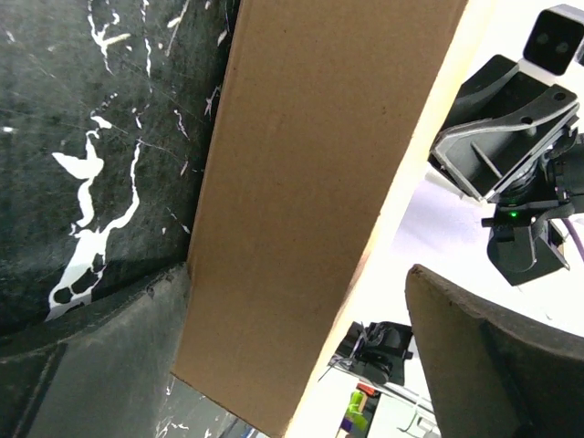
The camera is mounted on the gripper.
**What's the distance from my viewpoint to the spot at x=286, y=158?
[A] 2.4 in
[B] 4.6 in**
[B] 4.6 in

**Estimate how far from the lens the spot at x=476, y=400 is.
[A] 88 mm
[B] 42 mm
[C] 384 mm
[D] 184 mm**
[A] 88 mm

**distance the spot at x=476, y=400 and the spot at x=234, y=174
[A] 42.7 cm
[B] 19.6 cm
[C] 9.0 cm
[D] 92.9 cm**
[C] 9.0 cm

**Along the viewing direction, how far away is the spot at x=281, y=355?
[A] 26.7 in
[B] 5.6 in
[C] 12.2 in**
[B] 5.6 in

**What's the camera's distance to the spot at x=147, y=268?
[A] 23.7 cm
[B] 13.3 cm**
[B] 13.3 cm

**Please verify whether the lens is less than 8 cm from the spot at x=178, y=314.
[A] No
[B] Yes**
[A] No

